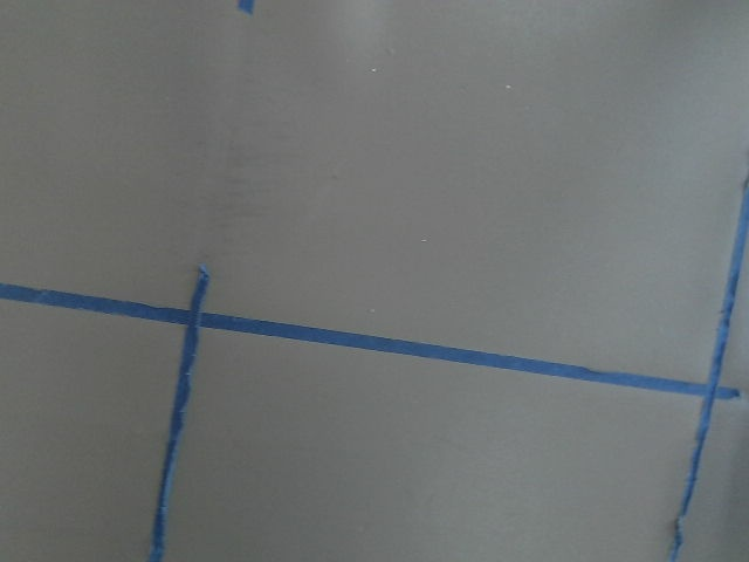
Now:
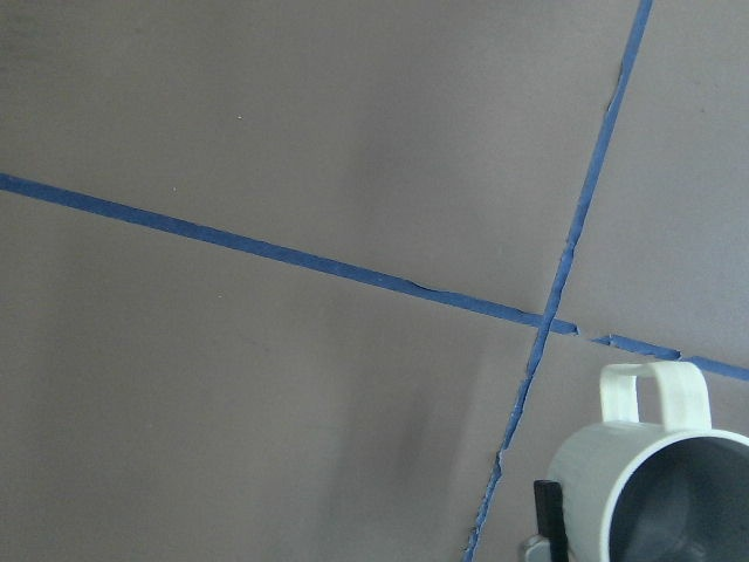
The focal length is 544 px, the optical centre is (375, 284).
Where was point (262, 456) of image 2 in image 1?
[463, 546]
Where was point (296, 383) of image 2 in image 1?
[488, 474]
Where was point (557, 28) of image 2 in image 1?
[692, 122]
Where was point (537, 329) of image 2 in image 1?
[703, 398]
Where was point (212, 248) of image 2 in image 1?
[406, 359]
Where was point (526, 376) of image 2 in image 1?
[696, 443]
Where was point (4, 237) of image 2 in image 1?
[230, 371]
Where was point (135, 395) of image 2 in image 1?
[347, 500]
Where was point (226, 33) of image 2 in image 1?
[407, 169]
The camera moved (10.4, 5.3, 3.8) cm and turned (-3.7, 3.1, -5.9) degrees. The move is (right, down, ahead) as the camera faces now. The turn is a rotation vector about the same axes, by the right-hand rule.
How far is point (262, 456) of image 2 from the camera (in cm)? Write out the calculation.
Same point in image 1: (463, 546)
Lens distortion: small
Without the rotation = (463, 546) rotated by (3.7, -3.1, 5.9) degrees = (406, 508)
Disparity in x = 406 − 262 = 144 px
Pixels from centre = 406 − 375 = 31 px
Depth = (focal length × move right − pixels from centre × move ahead) / disparity = (544 × 10.4 − 31 × 3.8) / 144 = (5657.6 − 117.8) / 144 = 5539.8 / 144 = 38.5 cm
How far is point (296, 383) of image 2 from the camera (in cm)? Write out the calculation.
Same point in image 1: (488, 474)
Lens distortion: small
Without the rotation = (488, 474) rotated by (3.7, -3.1, 5.9) degrees = (438, 443)
Disparity in x = 438 − 296 = 142 px
Pixels from centre = 438 − 375 = 63 px
Depth = (focal length × move right − pixels from centre × move ahead) / disparity = (544 × 10.4 − 63 × 3.8) / 142 = (5657.6 − 239.4) / 142 = 5418.2 / 142 = 38.2 cm
